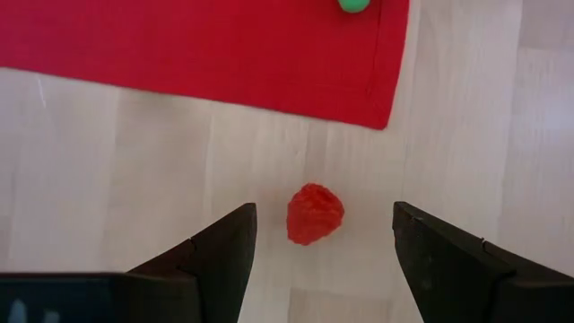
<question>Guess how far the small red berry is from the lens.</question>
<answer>111 millimeters</answer>
